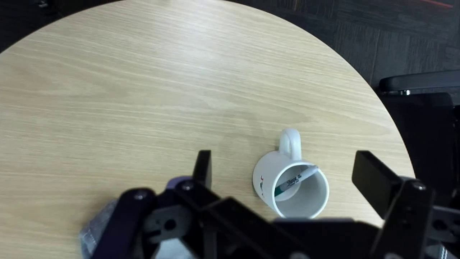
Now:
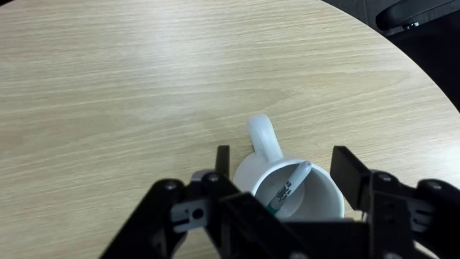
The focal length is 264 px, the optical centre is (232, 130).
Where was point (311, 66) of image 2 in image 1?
[329, 106]
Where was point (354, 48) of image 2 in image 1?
[360, 102]
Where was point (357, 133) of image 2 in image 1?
[344, 159]
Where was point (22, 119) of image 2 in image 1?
[129, 80]
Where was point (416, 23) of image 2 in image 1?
[407, 91]
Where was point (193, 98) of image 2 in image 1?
[246, 101]
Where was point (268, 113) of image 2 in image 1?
[292, 128]
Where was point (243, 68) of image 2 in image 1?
[285, 92]
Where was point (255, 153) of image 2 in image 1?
[278, 151]
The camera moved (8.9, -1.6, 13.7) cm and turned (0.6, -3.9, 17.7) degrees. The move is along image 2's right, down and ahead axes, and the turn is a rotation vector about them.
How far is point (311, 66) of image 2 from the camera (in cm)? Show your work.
Same point in image 1: (329, 106)
Lens distortion: small
Corrected for the turn = (329, 106) rotated by (-0.6, 3.9, -17.7) degrees = (338, 76)
Parallax in x = 338 - 311 = 27 px
Pixels from centre = 338 - 232 = 106 px
Depth = (focal length × move right - pixels from centre × move ahead) / parallax = (264 × 8.9 - 106 × 13.7) / 27 = (2349.6 - 1452.2) / 27 = 897.4 / 27 = 33.2 cm
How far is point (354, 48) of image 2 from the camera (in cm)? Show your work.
Same point in image 1: (360, 102)
Lens distortion: small
Corrected for the turn = (360, 102) rotated by (-0.6, 3.9, -17.7) degrees = (368, 62)
Parallax in x = 368 - 354 = 14 px
Pixels from centre = 368 - 232 = 136 px
Depth = (focal length × move right - pixels from centre × move ahead) / parallax = (264 × 8.9 - 136 × 13.7) / 14 = (2349.6 - 1863.2) / 14 = 486.4 / 14 = 34.7 cm
